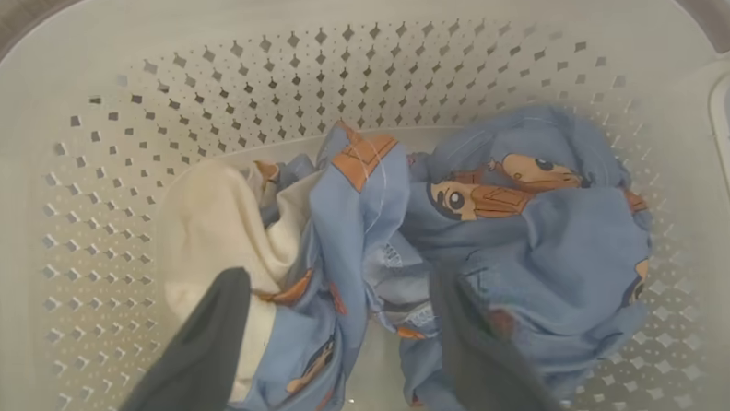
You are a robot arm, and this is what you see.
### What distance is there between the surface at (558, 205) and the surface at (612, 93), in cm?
It's about 7.7cm.

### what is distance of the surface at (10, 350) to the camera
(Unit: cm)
Depth: 13.4cm.

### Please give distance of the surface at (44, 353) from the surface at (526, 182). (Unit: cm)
Best guess: 20.9cm.

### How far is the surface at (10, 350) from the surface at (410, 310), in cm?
Straight line: 15.8cm.

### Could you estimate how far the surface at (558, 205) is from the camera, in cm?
It's roughly 20.3cm from the lens.

